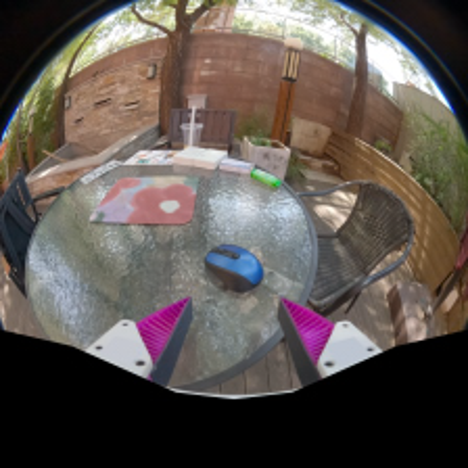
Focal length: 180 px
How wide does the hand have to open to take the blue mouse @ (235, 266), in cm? I'd put it at 5.8 centimetres.
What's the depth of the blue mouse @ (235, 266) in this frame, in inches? Close to 10.0 inches.
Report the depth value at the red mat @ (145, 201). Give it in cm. Depth: 38.9 centimetres.
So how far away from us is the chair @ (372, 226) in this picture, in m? The camera is 0.716 metres from the chair @ (372, 226).
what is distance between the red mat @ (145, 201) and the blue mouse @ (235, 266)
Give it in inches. Close to 10.9 inches.
